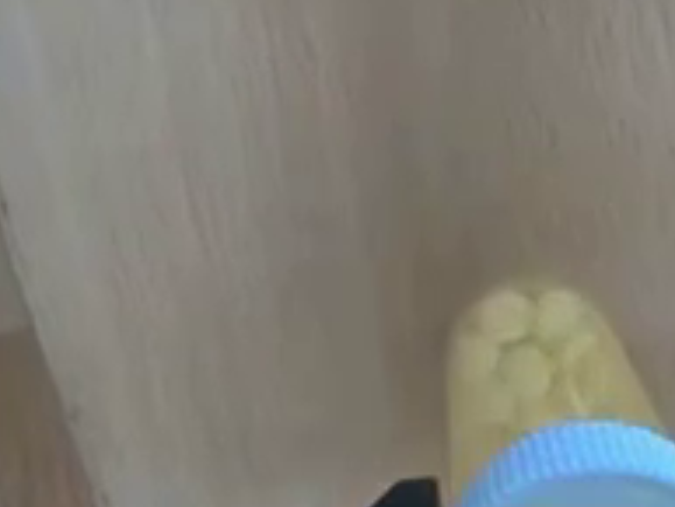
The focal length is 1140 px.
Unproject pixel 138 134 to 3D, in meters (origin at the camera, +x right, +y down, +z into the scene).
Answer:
(-0.025, -0.015, 0.148)

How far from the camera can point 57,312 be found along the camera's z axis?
15.0 centimetres

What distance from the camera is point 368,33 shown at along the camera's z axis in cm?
14.6

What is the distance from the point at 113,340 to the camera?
15.0 centimetres

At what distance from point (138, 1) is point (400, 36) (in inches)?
1.29

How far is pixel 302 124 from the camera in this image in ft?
0.48

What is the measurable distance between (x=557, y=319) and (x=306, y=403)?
0.04 meters

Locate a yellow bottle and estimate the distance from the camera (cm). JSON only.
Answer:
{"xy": [568, 487], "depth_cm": 8.7}

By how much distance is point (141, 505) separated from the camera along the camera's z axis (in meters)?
0.15

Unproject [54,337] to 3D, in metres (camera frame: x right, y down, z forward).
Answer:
(-0.036, 0.011, 0.150)

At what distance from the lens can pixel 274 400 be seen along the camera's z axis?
150 millimetres

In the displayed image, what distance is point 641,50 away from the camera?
0.14 meters

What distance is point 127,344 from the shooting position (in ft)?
0.49

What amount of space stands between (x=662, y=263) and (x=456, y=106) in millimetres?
34

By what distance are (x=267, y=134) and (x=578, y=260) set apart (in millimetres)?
44
